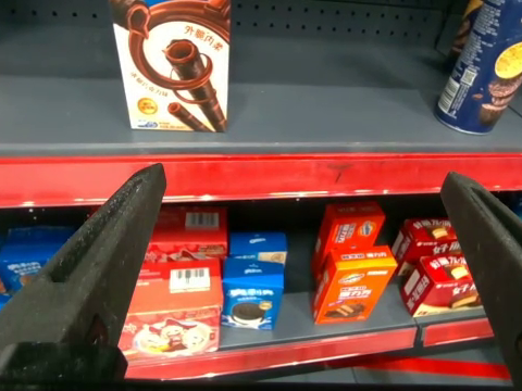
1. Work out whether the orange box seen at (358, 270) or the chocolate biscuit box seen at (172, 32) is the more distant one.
the orange box
